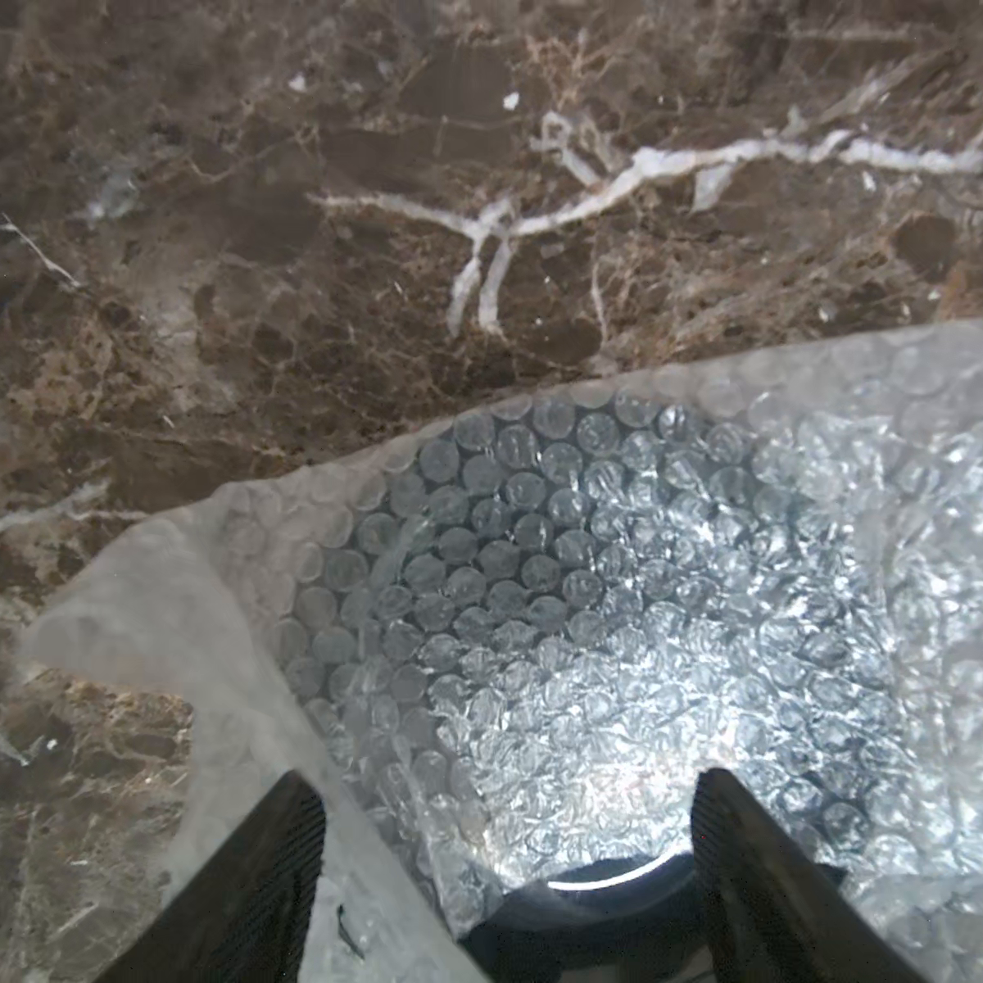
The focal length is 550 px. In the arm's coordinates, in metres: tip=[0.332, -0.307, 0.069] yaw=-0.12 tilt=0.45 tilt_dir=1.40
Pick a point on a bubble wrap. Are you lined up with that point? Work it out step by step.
Bubble wrap: pixel (906, 571)
Spot straight below the gripper: (499, 702)
Gap right in the image ≈ 0.093 m
Gap up in the image ≈ 0.032 m
Image right, in the arm's axes = (cos(yaw), sin(yaw)) = (cos(-0.12), sin(-0.12)) = (0.993, -0.120)
Image up, in the arm's axes = (-sin(yaw), cos(yaw)) = (0.120, 0.993)
Move = gap right * image right + gap up * image up = 0.093 * (0.993, -0.120) + 0.032 * (0.120, 0.993) = (0.096, 0.021) m
Target = tip + move = (0.332, -0.307) + (0.096, 0.021) = (0.428, -0.286) m
Length of the move = sqrt(0.096^2 + 0.021^2) = 0.098 m
Lined up (within 0.02 m)? 0.098 >= 0.02, so no
